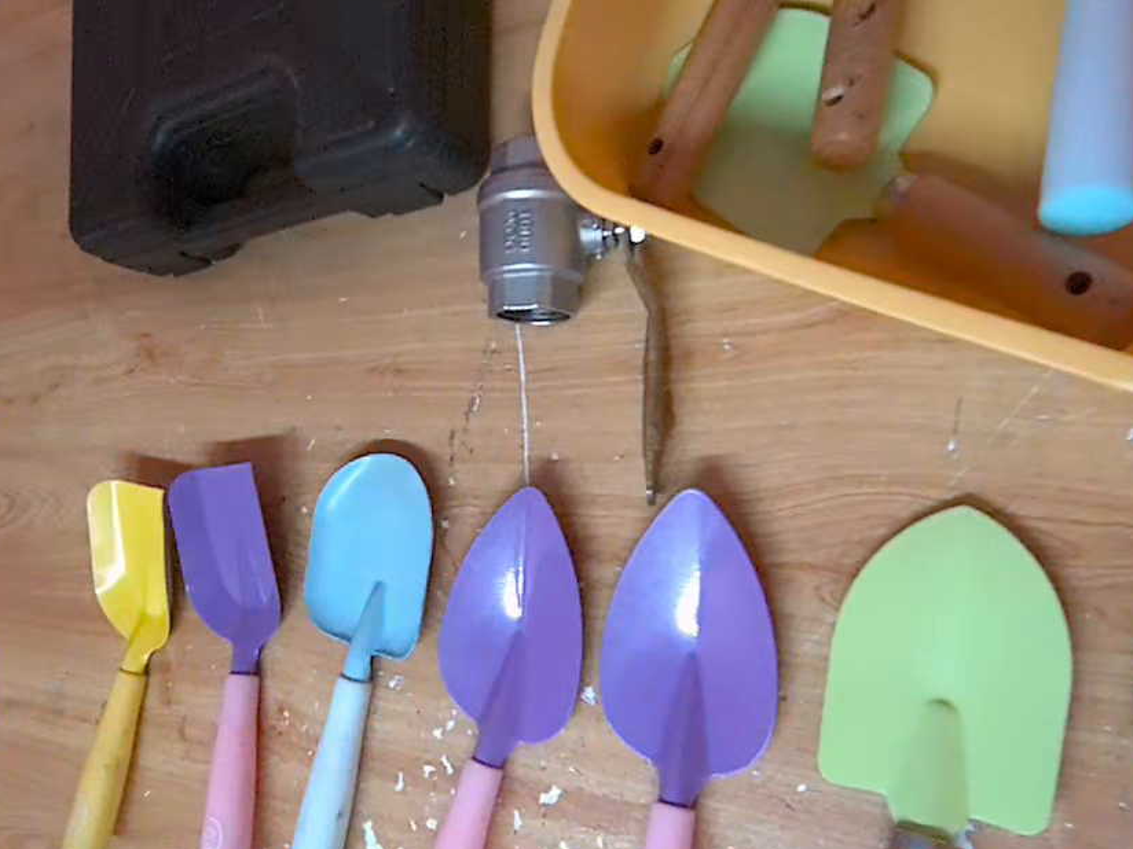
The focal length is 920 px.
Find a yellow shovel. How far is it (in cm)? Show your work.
Location: (124, 511)
Endpoints: (108, 845), (134, 484)
Size in the image = sqrt((134 - 108)^2 + (845 - 484)^2) = 362 px
True size: about 19.1 cm
Distance from the camera = focal length * true size / size in the image = 920 * 19.1 / 362 = 48.5 cm
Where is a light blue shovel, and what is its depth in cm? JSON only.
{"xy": [371, 517], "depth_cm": 44.1}
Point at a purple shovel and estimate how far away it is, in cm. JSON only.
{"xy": [509, 625], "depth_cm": 39.7}
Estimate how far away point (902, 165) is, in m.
0.325
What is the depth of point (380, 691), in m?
0.444
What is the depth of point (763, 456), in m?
0.351
